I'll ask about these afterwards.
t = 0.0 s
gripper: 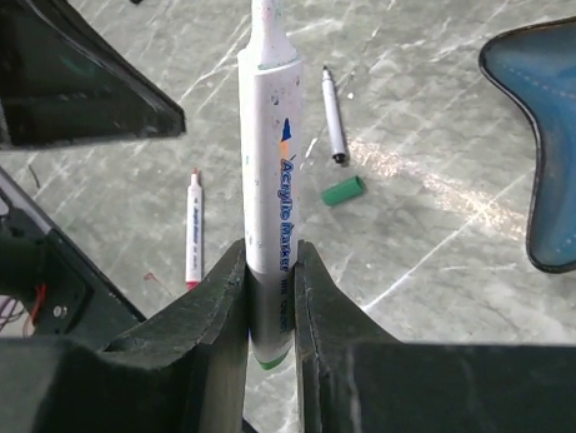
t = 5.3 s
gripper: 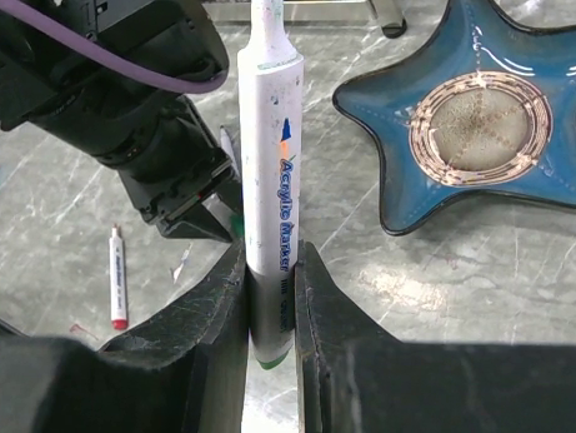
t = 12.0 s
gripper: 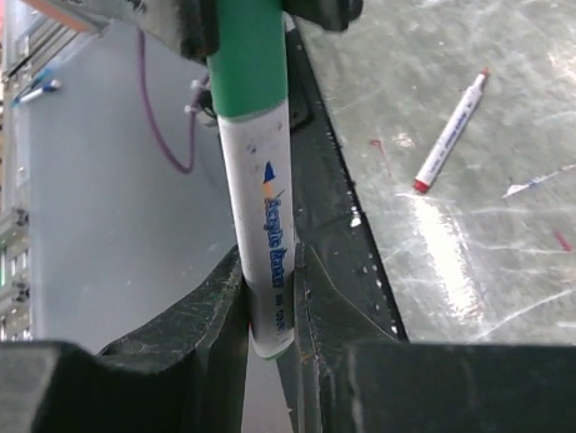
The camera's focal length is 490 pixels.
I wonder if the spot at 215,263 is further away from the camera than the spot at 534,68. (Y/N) Y
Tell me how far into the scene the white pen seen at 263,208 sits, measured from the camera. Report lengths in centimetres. 10.9 centimetres, roughly.
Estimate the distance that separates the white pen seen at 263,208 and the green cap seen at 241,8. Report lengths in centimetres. approx 4.9 centimetres
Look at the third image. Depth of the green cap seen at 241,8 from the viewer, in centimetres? I'd estimate 7.0 centimetres.
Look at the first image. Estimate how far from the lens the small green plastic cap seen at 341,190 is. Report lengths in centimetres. I'd say 36.8 centimetres.
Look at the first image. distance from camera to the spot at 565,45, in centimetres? I'd say 28.7 centimetres.
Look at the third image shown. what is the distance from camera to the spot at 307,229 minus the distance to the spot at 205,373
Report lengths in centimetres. Just about 39.0 centimetres.
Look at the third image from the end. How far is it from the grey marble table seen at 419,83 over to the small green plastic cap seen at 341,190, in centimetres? Estimated: 9.9 centimetres.
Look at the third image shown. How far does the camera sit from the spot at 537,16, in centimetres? 38.1 centimetres, roughly.
